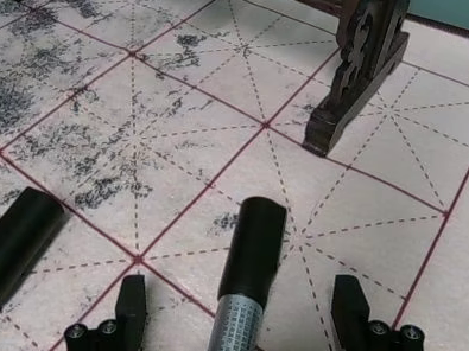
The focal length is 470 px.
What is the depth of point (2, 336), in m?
0.179
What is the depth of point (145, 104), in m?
0.264
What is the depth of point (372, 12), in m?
0.205
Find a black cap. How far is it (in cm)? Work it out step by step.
Location: (251, 267)
Opposite edges: (232, 244), (279, 257)
Apparent span = √((279 - 232)² + (257 - 244)²) = 49 px
Real span ≈ 1.9 cm
Depth = focal length × real span / apparent span = 470 × 1.9 / 49 = 18.2 cm
